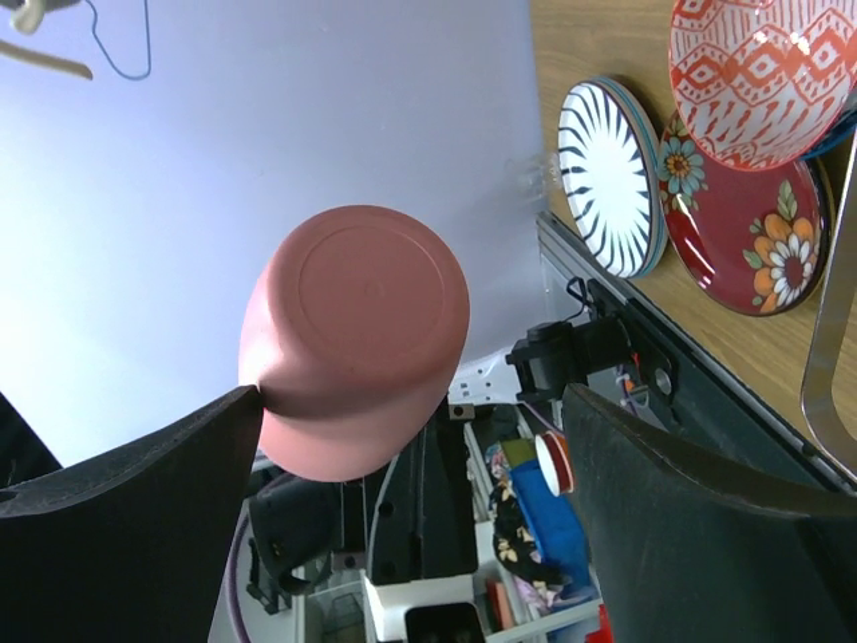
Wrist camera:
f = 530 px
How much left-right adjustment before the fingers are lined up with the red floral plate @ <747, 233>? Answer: Probably 23 centimetres to the right.
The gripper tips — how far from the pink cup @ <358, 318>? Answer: It's 3 centimetres.
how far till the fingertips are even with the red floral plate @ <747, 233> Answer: About 20 centimetres along the axis.
